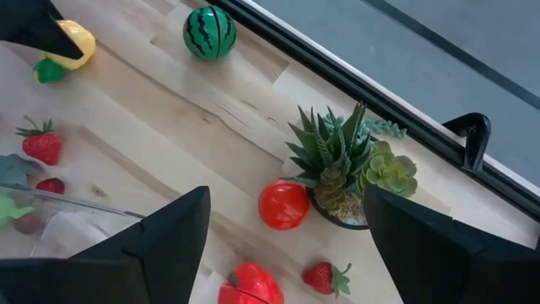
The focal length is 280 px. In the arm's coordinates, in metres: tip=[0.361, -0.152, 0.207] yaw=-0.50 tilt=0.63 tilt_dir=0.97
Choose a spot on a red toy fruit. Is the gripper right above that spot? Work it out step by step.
Red toy fruit: at (283, 199)
Going straight down, the gripper lands at: (266, 216)
Gap right in the image ≈ 0.018 m
Gap up in the image ≈ 0.017 m
Image right, in the arm's axes = (cos(yaw), sin(yaw)) = (cos(-0.50), sin(-0.50)) = (0.878, -0.479)
Image up, in the arm's axes = (-sin(yaw), cos(yaw)) = (0.479, 0.878)
Move = gap right × image right + gap up × image up = 0.018 × (0.878, -0.479) + 0.017 × (0.479, 0.878) = (0.024, 0.006) m
New position = tip + move = (0.361, -0.152) + (0.024, 0.006) = (0.385, -0.146) m
Distance to move = √(0.024² + 0.006²) = 0.025 m
Lined up (within 0.02 m)? 0.025 ≥ 0.02, so no
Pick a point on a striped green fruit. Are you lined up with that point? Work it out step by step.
Striped green fruit: at (208, 24)
Going straight down, the gripper lands at: (266, 216)
Gap right in the image ≈ -0.066 m
Gap up in the image ≈ 0.206 m
Image right, in the arm's axes = (cos(yaw), sin(yaw)) = (cos(-0.50), sin(-0.50)) = (0.878, -0.479)
Image up, in the arm's axes = (-sin(yaw), cos(yaw)) = (0.479, 0.878)
Move = gap right × image right + gap up × image up = -0.066 × (0.878, -0.479) + 0.206 × (0.479, 0.878) = (0.041, 0.212) m
New position = tip + move = (0.361, -0.152) + (0.041, 0.212) = (0.402, 0.060) m
Distance to move = √(0.041² + 0.212²) = 0.216 m
Lined up (within 0.02 m)? 0.216 ≥ 0.02, so no
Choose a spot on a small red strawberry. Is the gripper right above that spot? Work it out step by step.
Small red strawberry: at (51, 185)
Going straight down, the gripper lands at: (266, 216)
Gap right in the image ≈ -0.223 m
Gap up in the image ≈ 0.030 m
Image right, in the arm's axes = (cos(yaw), sin(yaw)) = (cos(-0.50), sin(-0.50)) = (0.878, -0.479)
Image up, in the arm's axes = (-sin(yaw), cos(yaw)) = (0.479, 0.878)
Move = gap right × image right + gap up × image up = -0.223 × (0.878, -0.479) + 0.030 × (0.479, 0.878) = (-0.181, 0.133) m
New position = tip + move = (0.361, -0.152) + (-0.181, 0.133) = (0.180, -0.019) m
Distance to move = √((-0.181)² + 0.133²) = 0.225 m
Lined up (within 0.02 m)? 0.225 ≥ 0.02, so no
